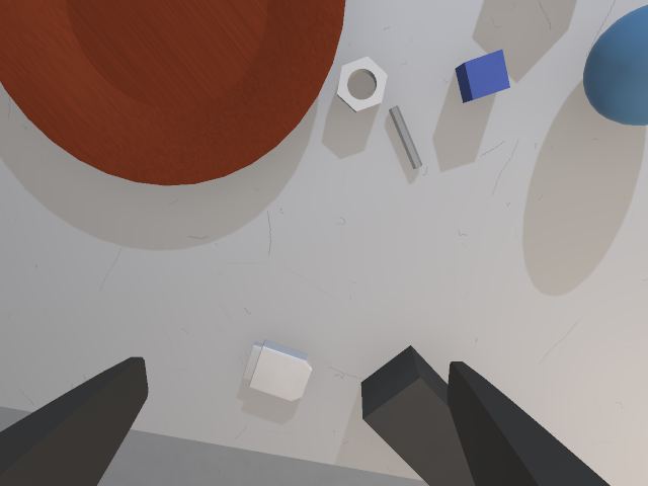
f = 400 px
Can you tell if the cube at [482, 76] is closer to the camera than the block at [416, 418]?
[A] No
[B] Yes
B

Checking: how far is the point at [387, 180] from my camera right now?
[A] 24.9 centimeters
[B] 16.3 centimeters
A

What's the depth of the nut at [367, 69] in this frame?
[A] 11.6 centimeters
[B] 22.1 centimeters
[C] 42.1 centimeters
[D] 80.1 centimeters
B

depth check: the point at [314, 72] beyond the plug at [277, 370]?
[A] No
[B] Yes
A

